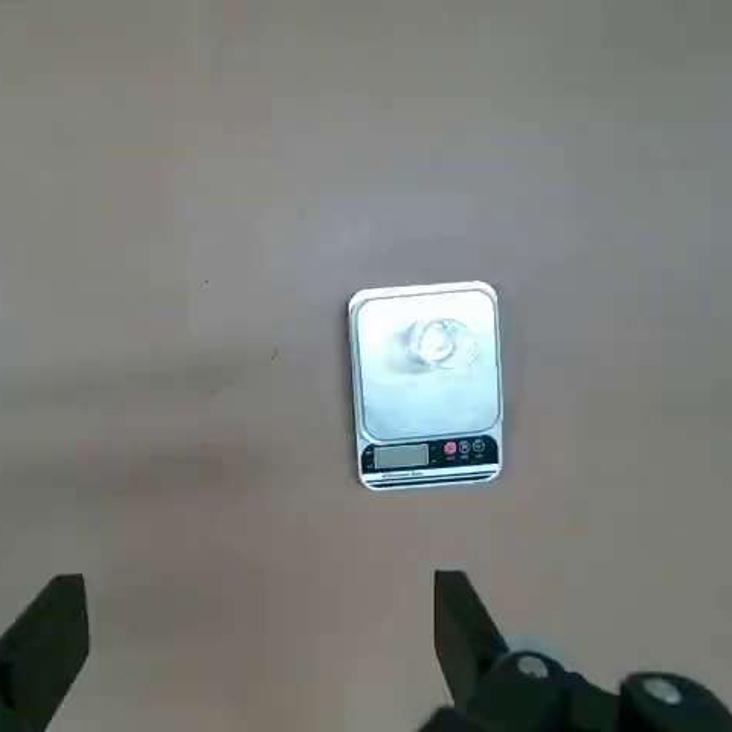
<question>Does the white electronic scale @ (424, 389) fit in 0.2m of space side to side? (yes/no)</question>
<answer>yes</answer>
<question>Distance of the measuring cup @ (438, 342) from the lens? Tell me briefly.</question>
<answer>The camera is separated from the measuring cup @ (438, 342) by 0.568m.</answer>
<question>Range to the white electronic scale @ (424, 389)? Tell me briefly.</question>
<answer>The camera sees the white electronic scale @ (424, 389) at a depth of 0.578m.</answer>
<question>What's the spatial distance between the white electronic scale @ (424, 389) and the measuring cup @ (438, 342)? Tell me briefly.</question>
<answer>The 3D distance between the white electronic scale @ (424, 389) and the measuring cup @ (438, 342) comes to 0.048m.</answer>
